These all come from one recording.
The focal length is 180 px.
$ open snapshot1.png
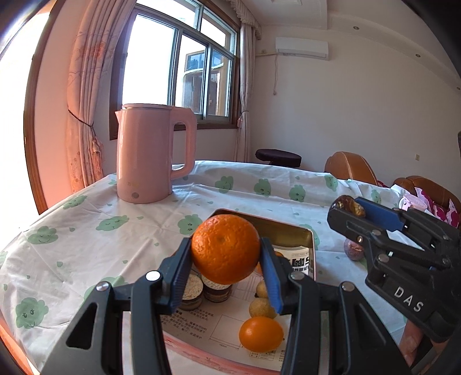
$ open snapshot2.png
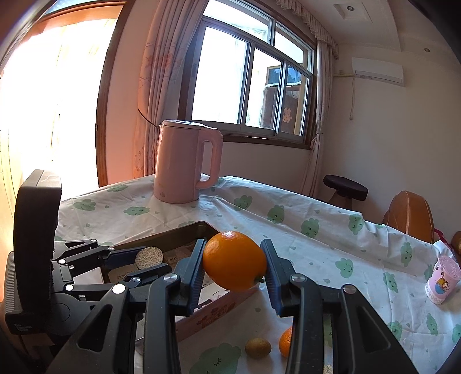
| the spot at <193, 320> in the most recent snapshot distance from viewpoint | 14.8 cm |
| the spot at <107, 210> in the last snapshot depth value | 35.9 cm |
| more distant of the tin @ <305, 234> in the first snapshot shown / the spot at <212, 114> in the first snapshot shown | The spot at <212, 114> in the first snapshot shown |
